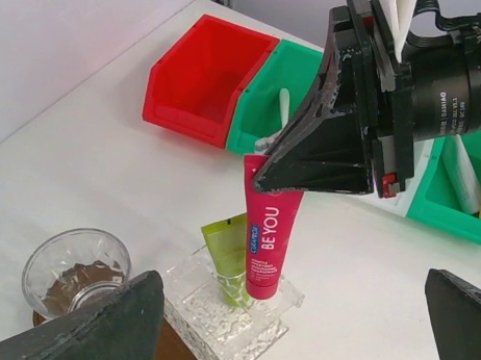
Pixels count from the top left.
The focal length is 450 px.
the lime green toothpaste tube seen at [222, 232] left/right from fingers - 6.2cm to the left
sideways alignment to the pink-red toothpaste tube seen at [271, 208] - 1.8cm to the left
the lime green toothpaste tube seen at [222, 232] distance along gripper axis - 14.9cm
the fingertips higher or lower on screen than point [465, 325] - higher
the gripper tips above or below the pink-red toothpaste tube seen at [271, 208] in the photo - below
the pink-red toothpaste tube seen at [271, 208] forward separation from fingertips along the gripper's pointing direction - 13.1cm
